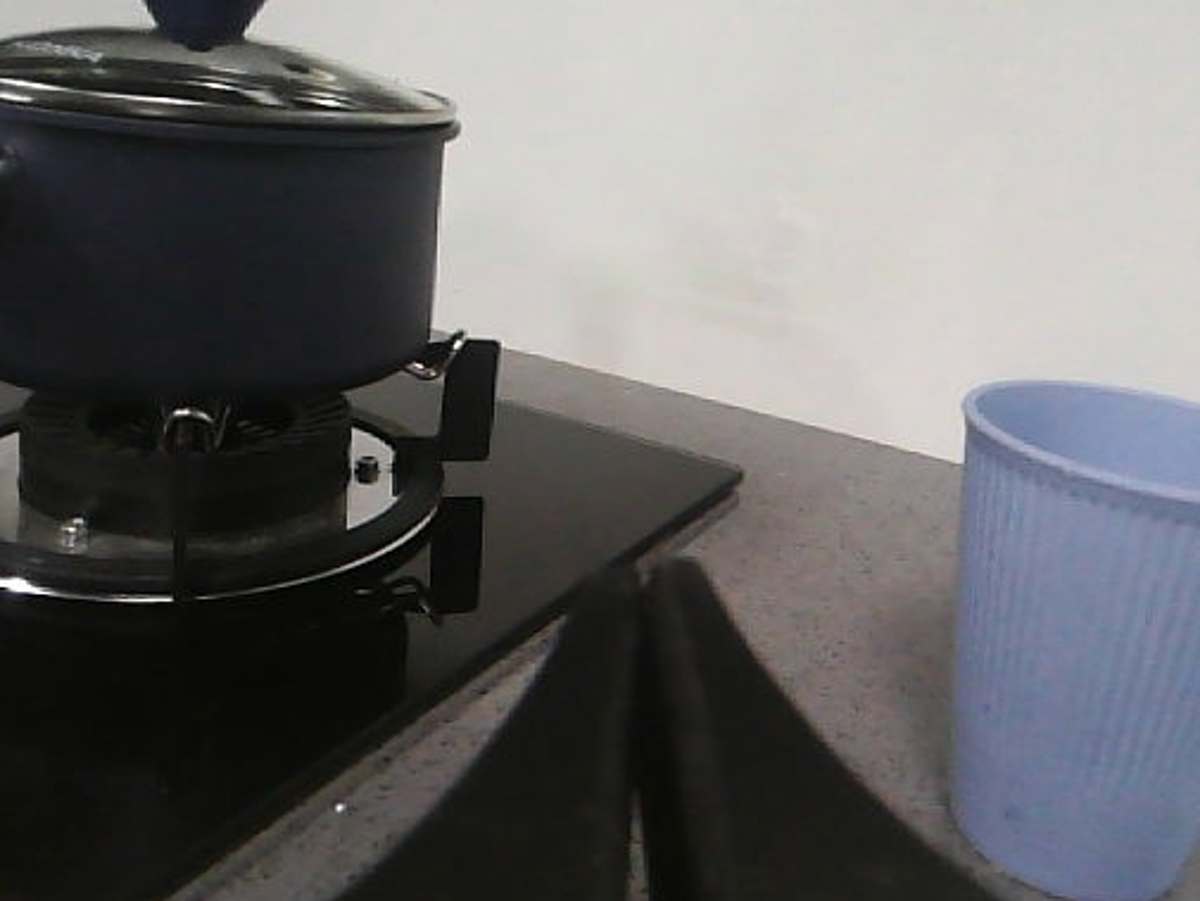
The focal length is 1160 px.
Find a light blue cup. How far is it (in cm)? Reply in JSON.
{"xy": [1144, 526], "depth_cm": 23.7}
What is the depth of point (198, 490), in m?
0.37
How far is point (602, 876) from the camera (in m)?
0.06
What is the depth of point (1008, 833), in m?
0.28
